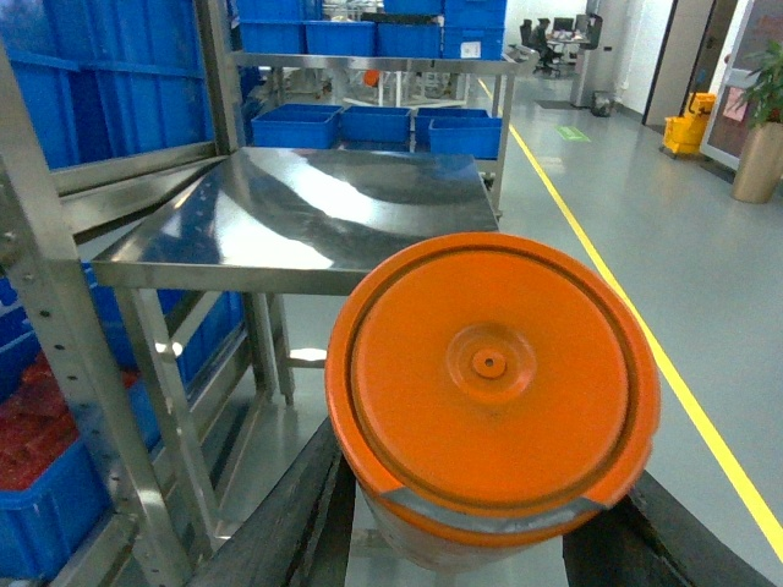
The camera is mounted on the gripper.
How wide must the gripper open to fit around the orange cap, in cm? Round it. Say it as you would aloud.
Five centimetres
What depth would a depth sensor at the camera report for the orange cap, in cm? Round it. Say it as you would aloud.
Seven centimetres
